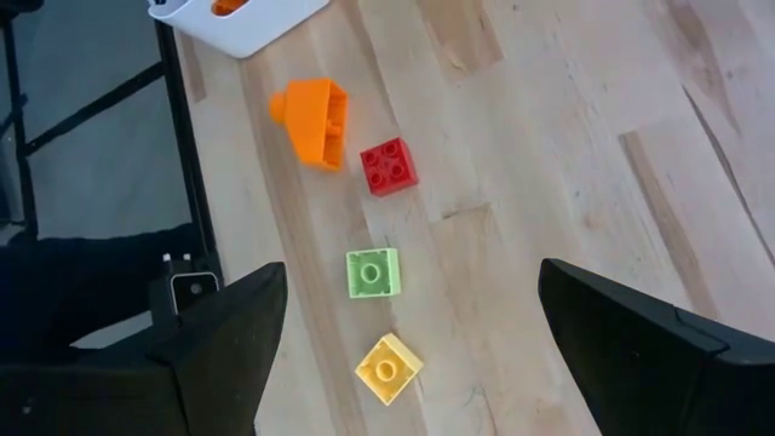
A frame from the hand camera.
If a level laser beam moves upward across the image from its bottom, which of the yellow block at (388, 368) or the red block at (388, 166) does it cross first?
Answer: The yellow block
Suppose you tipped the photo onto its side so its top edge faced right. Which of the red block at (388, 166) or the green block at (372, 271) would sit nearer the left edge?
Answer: The green block
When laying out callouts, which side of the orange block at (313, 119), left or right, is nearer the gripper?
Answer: Right
